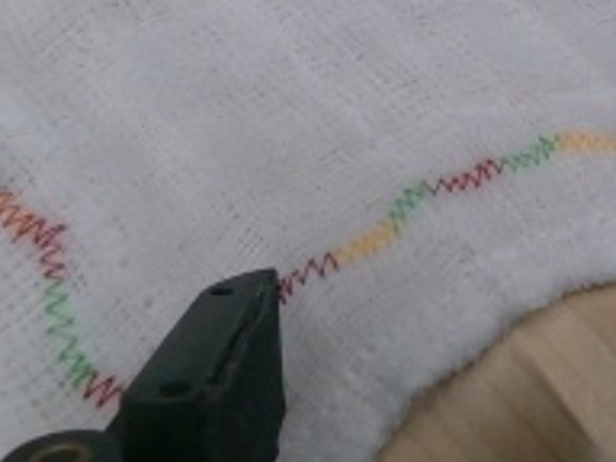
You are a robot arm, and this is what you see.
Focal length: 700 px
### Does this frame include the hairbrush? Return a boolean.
false

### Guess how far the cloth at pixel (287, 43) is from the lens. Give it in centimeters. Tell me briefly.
Depth: 14.0 centimeters.

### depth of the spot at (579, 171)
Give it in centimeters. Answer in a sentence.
It's 13.1 centimeters away.

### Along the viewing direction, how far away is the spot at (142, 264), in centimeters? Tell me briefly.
11.9 centimeters, roughly.

